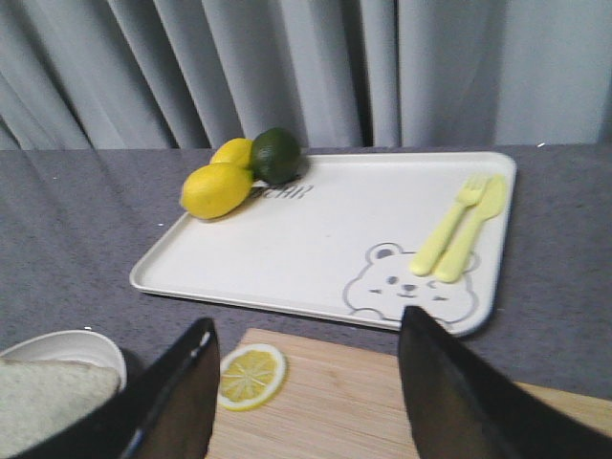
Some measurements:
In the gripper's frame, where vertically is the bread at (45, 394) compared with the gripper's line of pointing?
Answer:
Down 0.18m.
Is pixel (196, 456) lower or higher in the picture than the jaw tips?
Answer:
Lower.
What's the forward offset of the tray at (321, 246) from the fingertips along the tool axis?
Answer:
0.36m.
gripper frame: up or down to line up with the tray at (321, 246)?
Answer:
Down.
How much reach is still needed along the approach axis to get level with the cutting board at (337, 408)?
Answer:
0.17m.
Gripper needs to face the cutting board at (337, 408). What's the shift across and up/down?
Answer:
Right 0.02m, down 0.17m.
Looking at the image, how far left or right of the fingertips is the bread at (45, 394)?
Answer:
Left 0.20m.
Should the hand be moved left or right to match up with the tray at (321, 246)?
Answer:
Right.
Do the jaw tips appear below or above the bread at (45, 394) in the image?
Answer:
Above.
